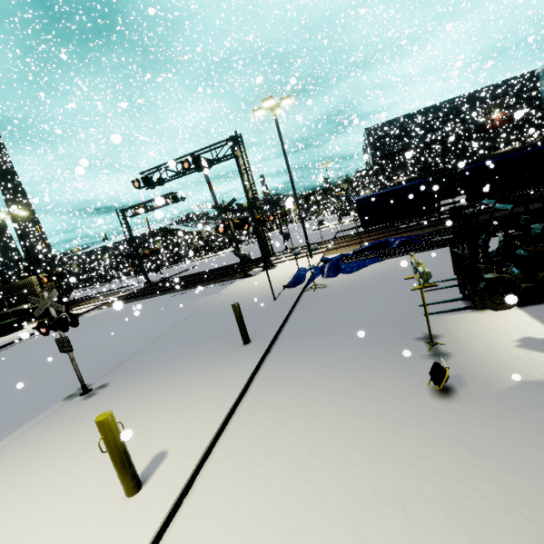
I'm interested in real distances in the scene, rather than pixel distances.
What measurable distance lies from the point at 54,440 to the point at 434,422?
6887 mm

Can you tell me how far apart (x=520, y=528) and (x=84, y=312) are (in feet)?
95.1

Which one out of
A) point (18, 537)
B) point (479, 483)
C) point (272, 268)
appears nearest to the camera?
point (479, 483)

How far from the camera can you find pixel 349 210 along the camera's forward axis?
63675 mm

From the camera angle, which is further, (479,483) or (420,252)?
(420,252)

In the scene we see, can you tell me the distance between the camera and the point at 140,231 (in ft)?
223

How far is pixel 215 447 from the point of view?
180 inches

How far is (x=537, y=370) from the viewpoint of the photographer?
4.20 m

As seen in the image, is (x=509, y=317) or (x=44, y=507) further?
(x=509, y=317)

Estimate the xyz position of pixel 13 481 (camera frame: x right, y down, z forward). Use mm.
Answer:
(-4298, 3495, 4955)

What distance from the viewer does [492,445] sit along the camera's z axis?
329 cm

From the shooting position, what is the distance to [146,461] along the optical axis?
14.7ft

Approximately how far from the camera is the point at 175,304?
18.0 m

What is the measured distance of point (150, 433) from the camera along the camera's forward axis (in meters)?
5.16

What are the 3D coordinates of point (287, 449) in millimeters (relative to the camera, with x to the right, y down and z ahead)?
(225, 2508, 4123)

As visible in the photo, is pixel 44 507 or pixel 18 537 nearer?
pixel 18 537

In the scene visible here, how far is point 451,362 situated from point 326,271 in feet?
28.6

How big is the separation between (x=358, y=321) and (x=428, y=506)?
4949mm

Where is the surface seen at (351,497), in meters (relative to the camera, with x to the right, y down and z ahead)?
(0.87, 2.48, 3.19)

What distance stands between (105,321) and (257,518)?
19.2 m

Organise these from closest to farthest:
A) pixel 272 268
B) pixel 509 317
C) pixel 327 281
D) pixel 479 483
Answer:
pixel 479 483
pixel 509 317
pixel 327 281
pixel 272 268

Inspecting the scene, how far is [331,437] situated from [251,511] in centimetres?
137

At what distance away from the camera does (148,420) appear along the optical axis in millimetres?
5619
